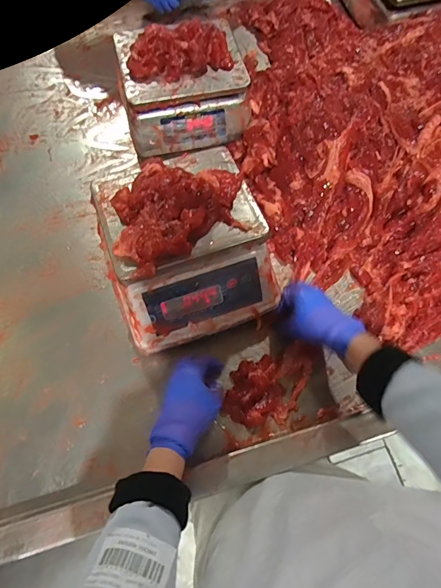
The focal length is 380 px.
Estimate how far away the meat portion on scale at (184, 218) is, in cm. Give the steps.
Opposite edges: (124, 227), (250, 228)
True size: about 16.5 cm
Size in pixels = sqrt((250 - 124)^2 + (228 - 227)^2) = 126 px
Depth = focal length * true size / size in pixels = 380 * 16.5 / 126 = 49.8 cm
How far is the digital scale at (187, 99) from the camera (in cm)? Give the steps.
Opposite edges: (120, 97), (250, 79)
True size: about 25.0 cm
Size in pixels = sqrt((250 - 120)^2 + (97 - 79)^2) = 131 px
Depth = focal length * true size / size in pixels = 380 * 25.0 / 131 = 72.5 cm
